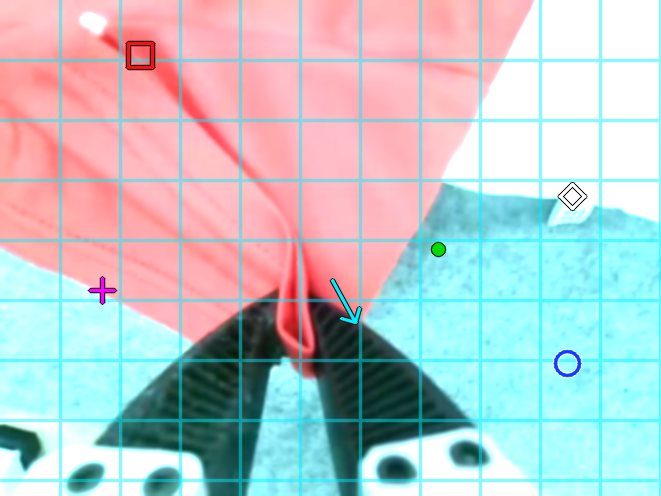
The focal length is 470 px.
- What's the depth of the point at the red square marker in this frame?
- 5.6 inches
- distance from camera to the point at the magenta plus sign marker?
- 6.3 inches
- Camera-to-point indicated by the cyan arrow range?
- 4.7 inches
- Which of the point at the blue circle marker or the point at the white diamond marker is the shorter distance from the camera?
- the point at the white diamond marker
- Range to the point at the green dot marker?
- 7.3 inches
